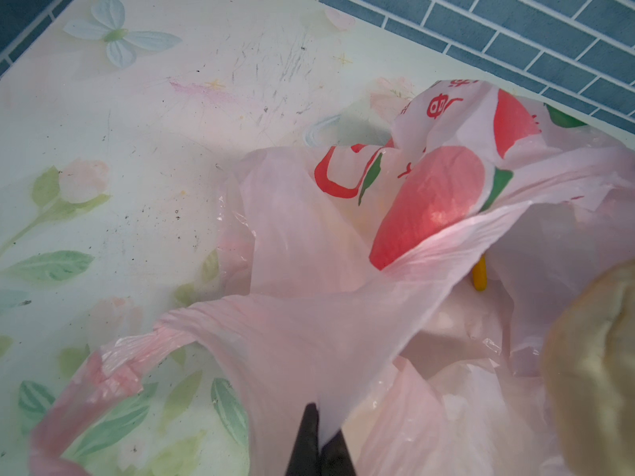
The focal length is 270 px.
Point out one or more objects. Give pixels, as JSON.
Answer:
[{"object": "plastic bag", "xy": [309, 320]}]

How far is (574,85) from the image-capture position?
541mm

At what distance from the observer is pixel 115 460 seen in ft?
0.567

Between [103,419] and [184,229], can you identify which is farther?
[184,229]

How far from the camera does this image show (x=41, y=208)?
0.764ft

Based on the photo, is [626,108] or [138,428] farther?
[626,108]

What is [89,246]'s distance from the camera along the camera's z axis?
0.749ft

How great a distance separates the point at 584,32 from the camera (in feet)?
1.561

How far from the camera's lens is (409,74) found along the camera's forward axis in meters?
0.449

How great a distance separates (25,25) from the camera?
1.155 feet

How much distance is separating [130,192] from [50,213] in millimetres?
62

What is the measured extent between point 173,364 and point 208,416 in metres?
0.047

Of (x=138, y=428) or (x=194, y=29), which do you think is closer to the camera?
(x=138, y=428)

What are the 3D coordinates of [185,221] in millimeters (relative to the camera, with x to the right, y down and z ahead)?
(-126, -14, 258)

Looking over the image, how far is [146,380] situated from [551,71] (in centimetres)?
77.0

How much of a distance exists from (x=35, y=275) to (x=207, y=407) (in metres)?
0.169

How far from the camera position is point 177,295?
228 mm

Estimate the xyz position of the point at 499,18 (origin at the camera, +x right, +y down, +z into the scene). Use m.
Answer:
(0.307, -0.344, 0.479)
